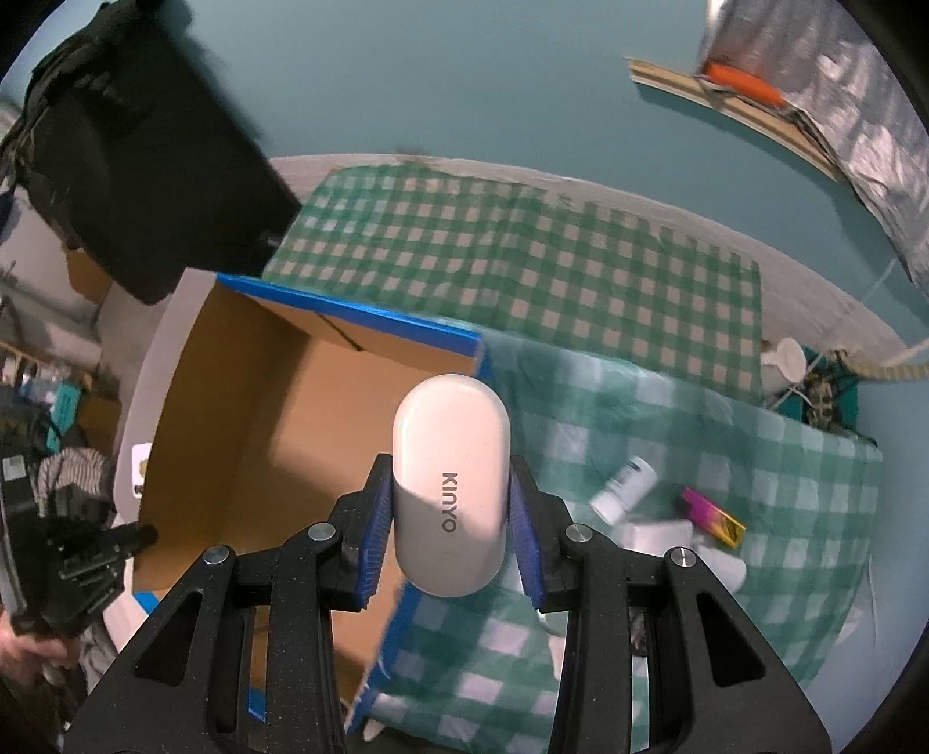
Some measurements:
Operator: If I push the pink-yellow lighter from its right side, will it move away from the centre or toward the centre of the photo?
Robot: toward the centre
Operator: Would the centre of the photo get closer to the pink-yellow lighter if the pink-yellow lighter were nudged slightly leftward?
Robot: yes
